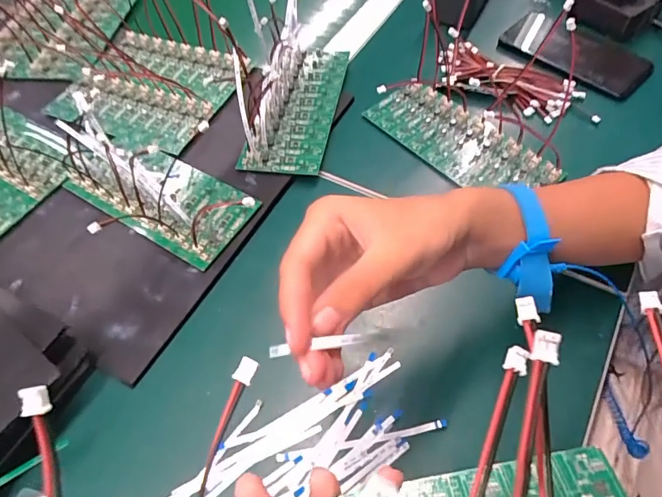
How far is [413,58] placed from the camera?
55.3 cm

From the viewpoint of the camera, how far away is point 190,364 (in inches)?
14.15

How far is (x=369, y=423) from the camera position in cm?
32.9

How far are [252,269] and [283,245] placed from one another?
0.035 meters

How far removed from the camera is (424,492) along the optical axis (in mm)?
191

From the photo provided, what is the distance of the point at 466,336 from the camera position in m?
0.365

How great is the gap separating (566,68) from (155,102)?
461 mm

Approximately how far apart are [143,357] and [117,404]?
38mm

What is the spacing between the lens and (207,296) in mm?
385

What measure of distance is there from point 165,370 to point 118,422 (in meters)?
0.048

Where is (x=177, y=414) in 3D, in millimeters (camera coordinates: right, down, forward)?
(-115, 124, 344)

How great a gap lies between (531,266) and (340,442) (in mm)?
176

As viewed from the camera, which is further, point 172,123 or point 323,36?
point 323,36

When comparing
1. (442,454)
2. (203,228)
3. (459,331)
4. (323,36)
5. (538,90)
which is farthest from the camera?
(323,36)

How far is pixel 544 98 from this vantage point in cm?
47.5

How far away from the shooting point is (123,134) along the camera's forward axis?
498 millimetres

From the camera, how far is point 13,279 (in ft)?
1.361

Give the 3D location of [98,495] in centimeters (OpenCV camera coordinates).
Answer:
(-15.9, 16.8, 31.4)

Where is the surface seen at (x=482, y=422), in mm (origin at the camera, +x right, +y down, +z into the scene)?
(105, 121, 321)

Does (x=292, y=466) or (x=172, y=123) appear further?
(x=172, y=123)

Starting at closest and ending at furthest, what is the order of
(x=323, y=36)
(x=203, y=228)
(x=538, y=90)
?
(x=203, y=228)
(x=538, y=90)
(x=323, y=36)

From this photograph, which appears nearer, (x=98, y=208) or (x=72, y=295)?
(x=72, y=295)

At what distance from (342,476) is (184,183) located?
30.0 centimetres
